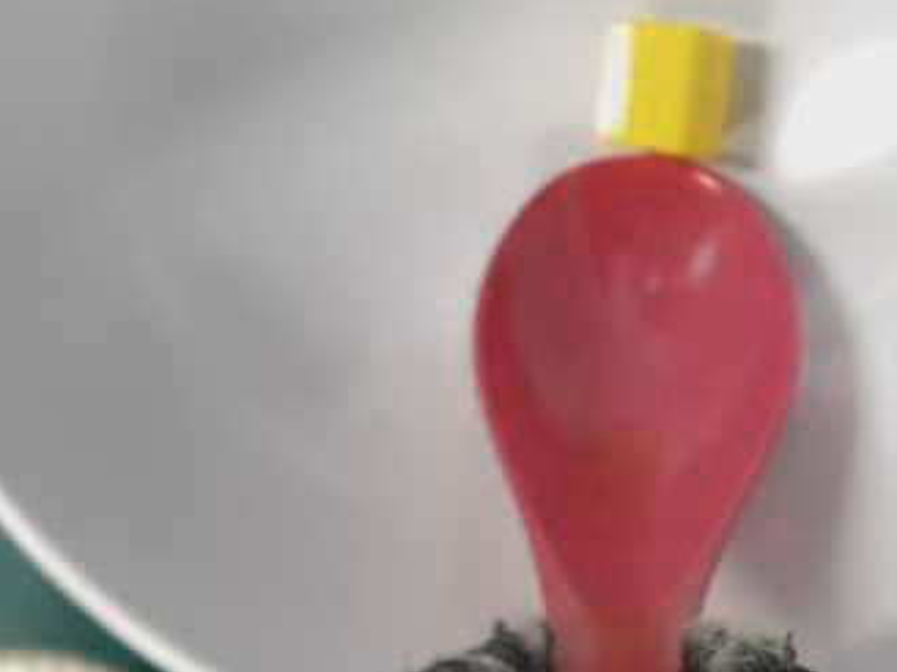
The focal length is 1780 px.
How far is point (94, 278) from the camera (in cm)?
20.8
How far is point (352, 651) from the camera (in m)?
0.20
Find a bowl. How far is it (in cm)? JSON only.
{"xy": [193, 316], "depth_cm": 21.7}
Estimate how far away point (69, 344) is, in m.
0.20
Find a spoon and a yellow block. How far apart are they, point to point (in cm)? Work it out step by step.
Spoon: at (635, 399), depth ≈ 20.6 cm
Yellow block: at (670, 89), depth ≈ 21.5 cm
Offset across the image ≈ 3.9 cm
Depth offset = 21.5 − 20.6 = 0.9 cm
Straight-line distance = √(offset across the image² + depth offset²) = √(3.9² + 0.9²) = 4.0 cm
